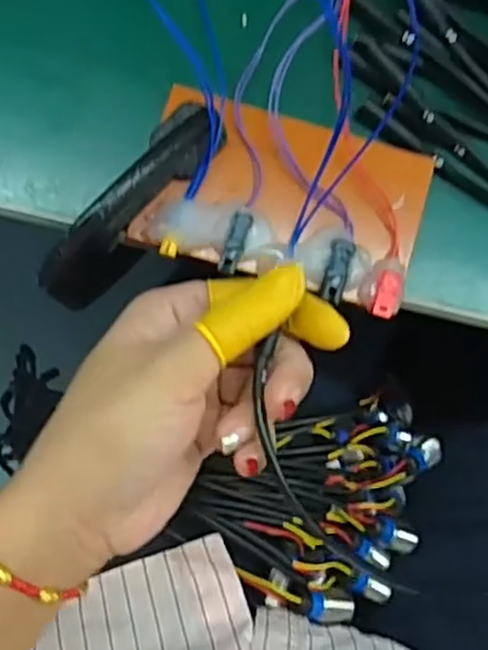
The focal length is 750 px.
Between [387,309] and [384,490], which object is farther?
[384,490]

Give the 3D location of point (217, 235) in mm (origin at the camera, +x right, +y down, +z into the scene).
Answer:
(-11, -37, 309)

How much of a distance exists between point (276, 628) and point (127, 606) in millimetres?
80

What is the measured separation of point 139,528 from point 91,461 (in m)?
0.043

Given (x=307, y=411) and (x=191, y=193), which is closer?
(x=191, y=193)

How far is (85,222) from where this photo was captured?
282 mm

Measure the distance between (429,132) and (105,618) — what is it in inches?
11.47

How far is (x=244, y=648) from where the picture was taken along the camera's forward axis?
0.373 m

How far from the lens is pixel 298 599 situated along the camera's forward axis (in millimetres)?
425

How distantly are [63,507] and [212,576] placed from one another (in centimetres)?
16.3

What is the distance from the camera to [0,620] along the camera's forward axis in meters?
0.286

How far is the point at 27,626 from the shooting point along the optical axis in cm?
29.3

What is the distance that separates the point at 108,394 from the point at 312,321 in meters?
0.089

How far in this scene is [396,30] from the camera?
33.4 cm

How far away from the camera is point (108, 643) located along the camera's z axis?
38.7 centimetres

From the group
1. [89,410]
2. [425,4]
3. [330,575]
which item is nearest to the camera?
[89,410]

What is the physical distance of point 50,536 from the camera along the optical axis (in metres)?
0.274

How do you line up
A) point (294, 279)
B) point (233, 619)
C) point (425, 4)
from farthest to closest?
point (233, 619)
point (425, 4)
point (294, 279)

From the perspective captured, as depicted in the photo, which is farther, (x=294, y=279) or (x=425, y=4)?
(x=425, y=4)

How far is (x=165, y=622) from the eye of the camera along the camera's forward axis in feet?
1.297

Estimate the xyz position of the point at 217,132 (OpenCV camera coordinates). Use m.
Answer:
(-0.011, -0.081, 0.310)

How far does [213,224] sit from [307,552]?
0.217m

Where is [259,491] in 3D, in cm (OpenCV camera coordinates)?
(0.9, 9.3, 42.4)
